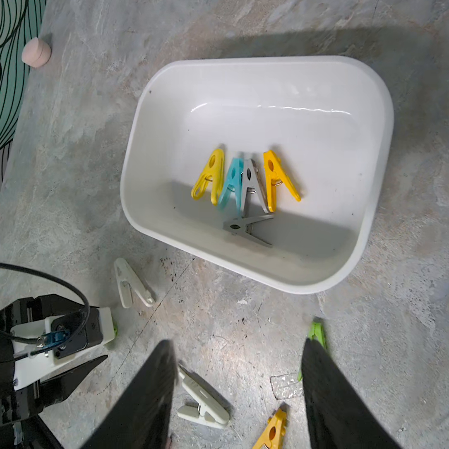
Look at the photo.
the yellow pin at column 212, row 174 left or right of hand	left
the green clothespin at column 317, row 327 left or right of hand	right
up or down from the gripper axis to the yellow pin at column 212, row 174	down
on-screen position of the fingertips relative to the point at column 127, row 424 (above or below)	above
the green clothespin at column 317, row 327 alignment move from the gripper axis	right: 7.3 centimeters, down: 11.4 centimeters
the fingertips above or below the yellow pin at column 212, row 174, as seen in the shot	below
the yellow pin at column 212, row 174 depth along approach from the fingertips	22.1 centimeters
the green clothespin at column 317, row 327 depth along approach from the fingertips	10.8 centimeters
